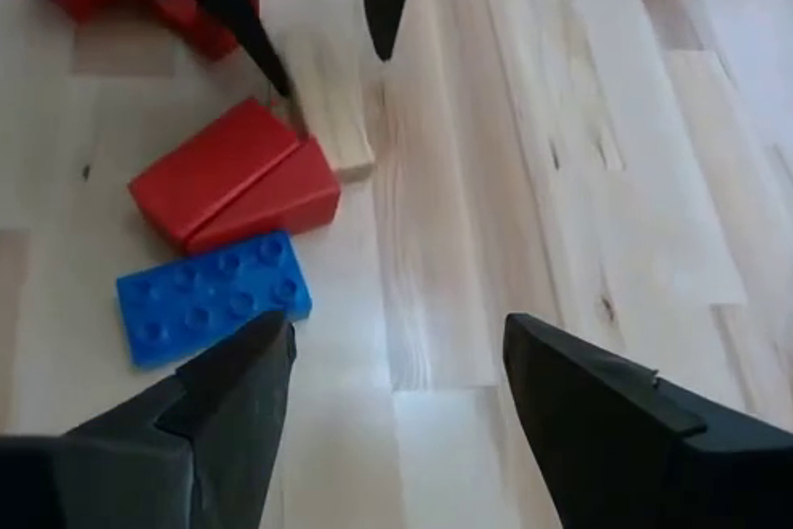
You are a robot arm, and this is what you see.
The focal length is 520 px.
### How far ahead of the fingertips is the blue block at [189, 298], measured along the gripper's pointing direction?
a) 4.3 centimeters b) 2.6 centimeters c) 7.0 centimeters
c

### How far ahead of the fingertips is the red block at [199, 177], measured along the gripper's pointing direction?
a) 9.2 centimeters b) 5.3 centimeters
a

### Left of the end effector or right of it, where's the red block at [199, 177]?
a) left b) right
a

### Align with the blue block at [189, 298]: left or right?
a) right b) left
b

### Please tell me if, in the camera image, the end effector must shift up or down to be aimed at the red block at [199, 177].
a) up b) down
a

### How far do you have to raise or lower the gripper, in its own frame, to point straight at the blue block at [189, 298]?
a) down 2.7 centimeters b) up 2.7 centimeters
a

